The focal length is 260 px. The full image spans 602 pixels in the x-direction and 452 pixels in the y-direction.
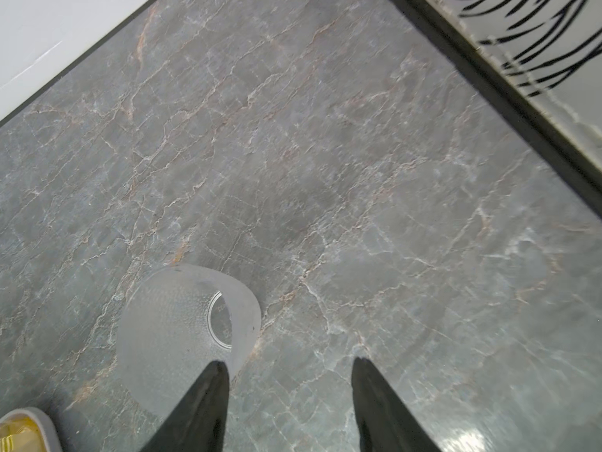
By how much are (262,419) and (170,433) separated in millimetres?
164

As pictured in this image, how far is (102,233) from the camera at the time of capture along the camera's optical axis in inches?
9.93

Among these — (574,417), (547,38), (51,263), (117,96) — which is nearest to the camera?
(574,417)

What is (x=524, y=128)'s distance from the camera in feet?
0.688

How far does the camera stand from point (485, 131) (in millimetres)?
208

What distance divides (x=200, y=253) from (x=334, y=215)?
122 mm

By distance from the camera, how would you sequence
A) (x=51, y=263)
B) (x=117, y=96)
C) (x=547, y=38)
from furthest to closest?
(x=117, y=96)
(x=51, y=263)
(x=547, y=38)

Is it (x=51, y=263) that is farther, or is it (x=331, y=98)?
(x=51, y=263)

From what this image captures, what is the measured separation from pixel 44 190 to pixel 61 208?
3.6 cm

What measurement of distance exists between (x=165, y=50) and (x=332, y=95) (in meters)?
0.197

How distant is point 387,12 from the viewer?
241mm

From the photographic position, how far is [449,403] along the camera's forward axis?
181 mm

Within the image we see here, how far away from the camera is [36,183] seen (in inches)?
11.01

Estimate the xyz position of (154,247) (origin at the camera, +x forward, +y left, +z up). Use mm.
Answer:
(240, 138, -19)

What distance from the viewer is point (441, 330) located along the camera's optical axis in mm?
189

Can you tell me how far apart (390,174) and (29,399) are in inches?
14.89

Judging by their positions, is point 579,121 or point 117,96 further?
point 117,96

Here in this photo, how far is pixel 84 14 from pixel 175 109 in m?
0.188

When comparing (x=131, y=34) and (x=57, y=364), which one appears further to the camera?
(x=131, y=34)

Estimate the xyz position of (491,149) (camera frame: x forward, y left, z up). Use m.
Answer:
(0.205, -0.143, 0.055)

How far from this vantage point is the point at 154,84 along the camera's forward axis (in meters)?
0.275

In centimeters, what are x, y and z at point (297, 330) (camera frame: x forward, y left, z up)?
(20.5, 0.3, -7.6)

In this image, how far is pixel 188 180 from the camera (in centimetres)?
24.6
